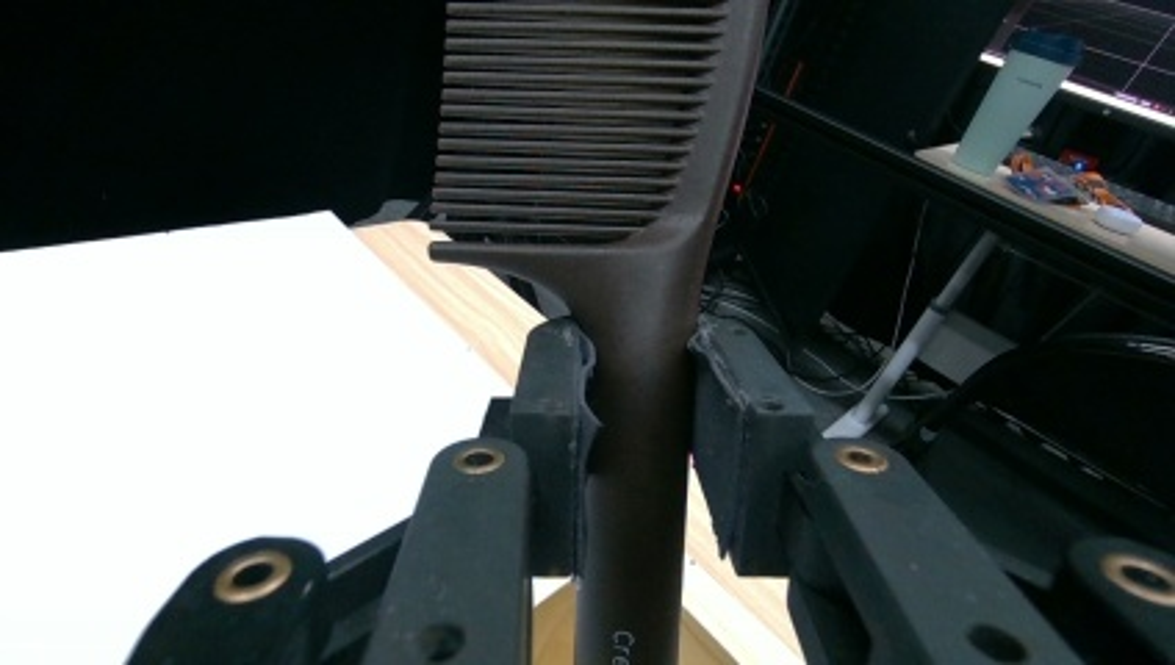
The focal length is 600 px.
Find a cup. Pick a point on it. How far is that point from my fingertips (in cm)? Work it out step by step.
Where the fingertips would meet: pixel (634, 366), depth ≈ 11.2 cm
Cup: pixel (1043, 62), depth ≈ 85.1 cm
Ahead = object depth − fingertip depth = 85.1 − 11.2 = 73.9 cm
Right of the fingertips ≈ 64.2 cm
Down from the fingertips ≈ -39.0 cm
Distance = √(ahead² + right² + down²) = √(73.9² + 64.2² + (-39.0)²) = 105.4 cm
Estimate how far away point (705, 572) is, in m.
0.316
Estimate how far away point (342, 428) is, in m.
0.328
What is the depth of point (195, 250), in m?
0.414
